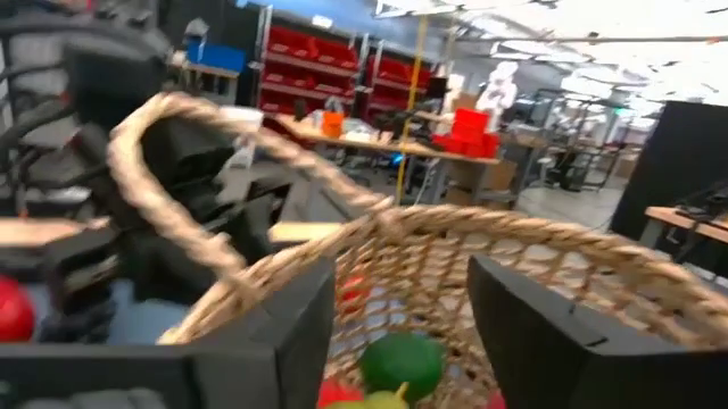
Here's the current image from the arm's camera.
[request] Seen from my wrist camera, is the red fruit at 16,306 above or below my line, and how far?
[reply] Should be 5.0 inches down.
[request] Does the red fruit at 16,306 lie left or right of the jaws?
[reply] Left, I think.
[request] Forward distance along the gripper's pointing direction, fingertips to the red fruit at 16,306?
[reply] Roughly 6.3 inches ahead of the tips.
